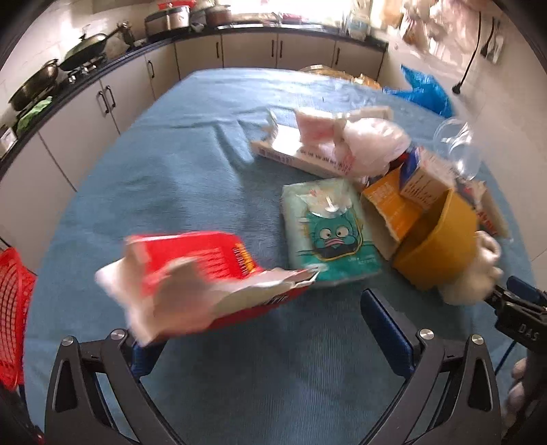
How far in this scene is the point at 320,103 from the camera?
281mm

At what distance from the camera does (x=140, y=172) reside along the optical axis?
0.18 meters

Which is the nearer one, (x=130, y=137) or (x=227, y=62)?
(x=130, y=137)

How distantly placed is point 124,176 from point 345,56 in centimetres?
145.7

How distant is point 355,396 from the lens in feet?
0.30

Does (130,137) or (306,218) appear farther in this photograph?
(130,137)

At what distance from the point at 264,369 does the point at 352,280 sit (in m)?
0.08

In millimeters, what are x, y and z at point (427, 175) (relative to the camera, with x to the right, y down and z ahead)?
(114, -39, 120)

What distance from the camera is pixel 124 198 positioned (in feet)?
0.53

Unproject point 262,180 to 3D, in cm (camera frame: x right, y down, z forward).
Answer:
(-0.9, -4.1, 18.0)

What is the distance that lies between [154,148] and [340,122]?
0.656ft

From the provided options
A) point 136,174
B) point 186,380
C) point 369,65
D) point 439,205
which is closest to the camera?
point 186,380

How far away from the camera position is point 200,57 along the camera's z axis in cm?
103.6

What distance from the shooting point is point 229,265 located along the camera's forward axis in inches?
4.46

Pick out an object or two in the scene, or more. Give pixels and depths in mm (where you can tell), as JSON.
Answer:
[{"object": "orange box", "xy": [389, 205], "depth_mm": 141}, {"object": "white plastic bag", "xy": [372, 143], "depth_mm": 136}, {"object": "white cloth", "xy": [475, 274]}, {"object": "red basket", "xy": [13, 308]}, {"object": "yellow bowl", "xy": [441, 246], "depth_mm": 94}, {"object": "blue cloth-covered table", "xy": [177, 185], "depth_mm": 173}]

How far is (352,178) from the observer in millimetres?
161

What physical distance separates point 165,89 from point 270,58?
72.8 centimetres

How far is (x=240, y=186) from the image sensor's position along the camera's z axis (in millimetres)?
175
